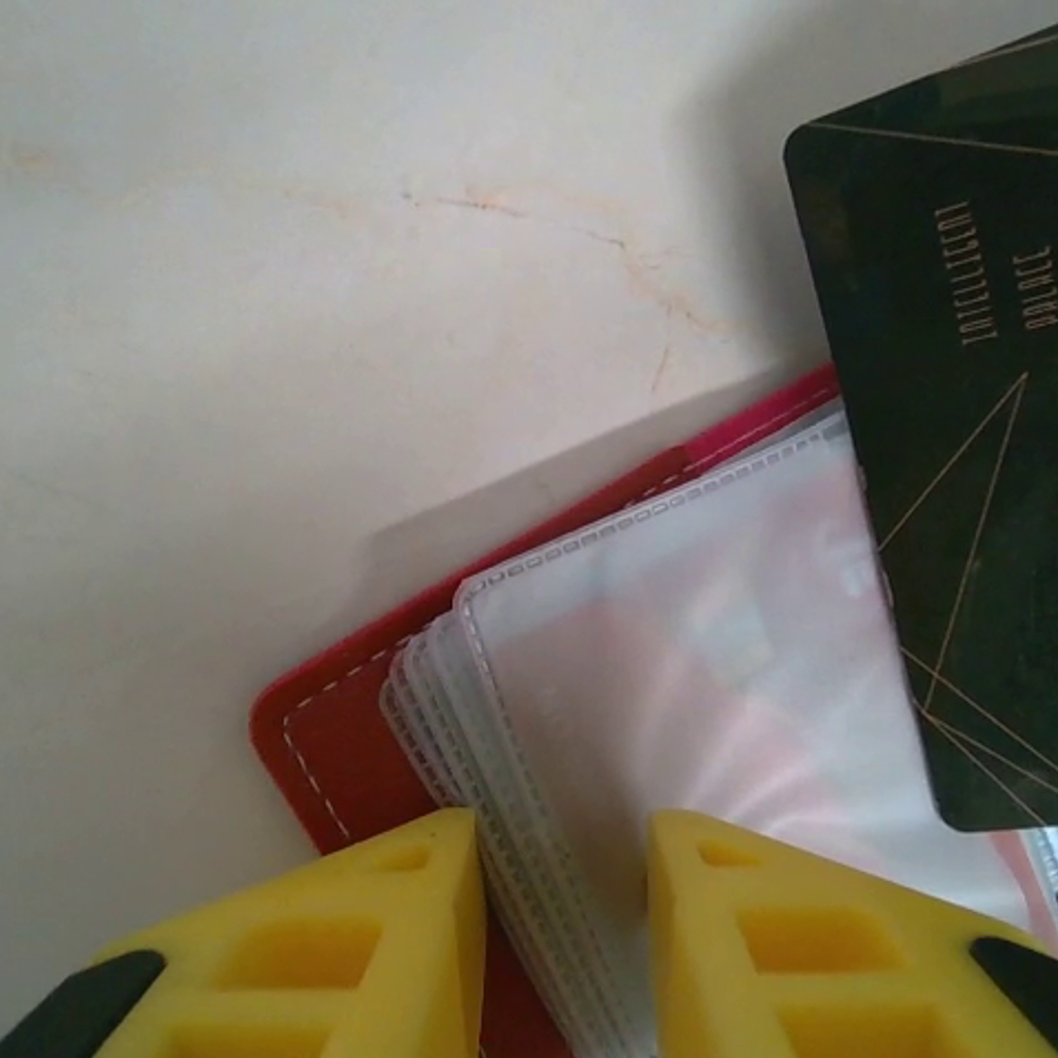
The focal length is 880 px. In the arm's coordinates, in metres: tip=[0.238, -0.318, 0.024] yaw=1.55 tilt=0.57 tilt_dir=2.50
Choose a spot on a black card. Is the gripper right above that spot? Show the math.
Black card: at (1030, 222)
Going straight down, the gripper lands at: (565, 855)
Error right in the picture ≈ 0.040 m
Error up in the picture ≈ 0.065 m
Picture right, in the arm's axes = (cos(yaw), sin(yaw)) = (cos(1.55), sin(1.55)) = (0.021, 1.000)
Picture up, in the arm's axes = (-sin(yaw), cos(yaw)) = (-1.000, 0.021)
Move = error right · picture right + error up · picture up = 0.040 · (0.021, 1.000) + 0.065 · (-1.000, 0.021) = (-0.064, 0.041) m
Goal = tip + move = (0.238, -0.318) + (-0.064, 0.041) = (0.174, -0.277) m
Distance to move = √((-0.064)² + 0.041²) = 0.076 m
Lined up (within 0.02 m)? 0.076 ≥ 0.02, so no
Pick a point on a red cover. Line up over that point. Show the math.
Red cover: at (324, 744)
Going straight down, the gripper lands at: (565, 855)
Error right in the picture ≈ -0.024 m
Error up in the picture ≈ 0.013 m
Picture right, in the arm's axes = (cos(yaw), sin(yaw)) = (cos(1.55), sin(1.55)) = (0.021, 1.000)
Picture up, in the arm's axes = (-sin(yaw), cos(yaw)) = (-1.000, 0.021)
Move = error right · picture right + error up · picture up = -0.024 · (0.021, 1.000) + 0.013 · (-1.000, 0.021) = (-0.014, -0.024) m
Goal = tip + move = (0.238, -0.318) + (-0.014, -0.024) = (0.224, -0.342) m
Distance to move = √((-0.014)² + (-0.024)²) = 0.028 m
Lined up before moving (within 0.02 m)? 0.028 ≥ 0.02, so no
